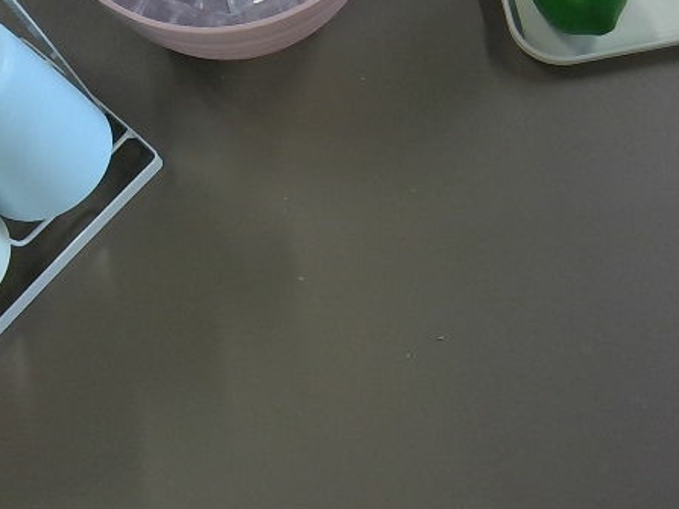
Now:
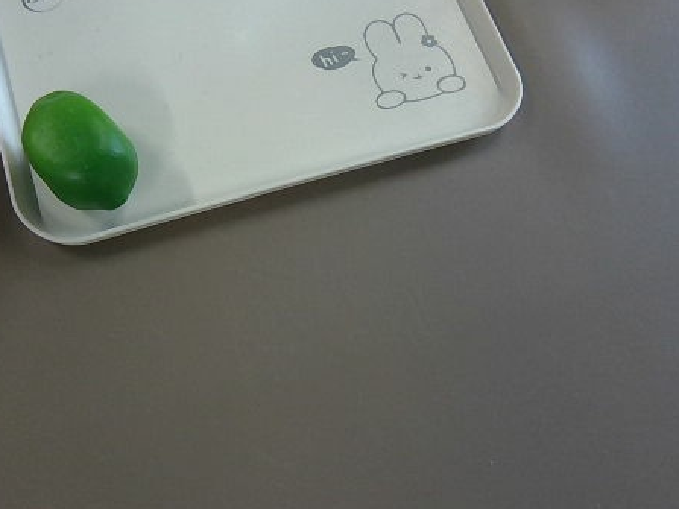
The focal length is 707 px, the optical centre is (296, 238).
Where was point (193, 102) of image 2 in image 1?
out of view
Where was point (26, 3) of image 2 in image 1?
out of view
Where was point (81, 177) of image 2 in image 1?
[586, 2]
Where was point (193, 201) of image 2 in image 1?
[656, 37]
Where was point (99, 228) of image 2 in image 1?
[575, 53]
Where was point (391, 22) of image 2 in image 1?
out of view
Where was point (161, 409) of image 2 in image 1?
[628, 205]
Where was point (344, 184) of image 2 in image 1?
out of view
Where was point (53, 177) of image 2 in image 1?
[561, 0]
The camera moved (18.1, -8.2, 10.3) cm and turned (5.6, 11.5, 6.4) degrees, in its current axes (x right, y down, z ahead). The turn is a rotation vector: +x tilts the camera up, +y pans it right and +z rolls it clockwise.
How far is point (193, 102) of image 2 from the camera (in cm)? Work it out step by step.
Same point in image 1: out of view, so can't triangulate
Depth by eye ≈ 42.2 cm
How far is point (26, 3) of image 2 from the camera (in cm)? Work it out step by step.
Same point in image 1: out of view, so can't triangulate
Depth by eye ≈ 43.5 cm
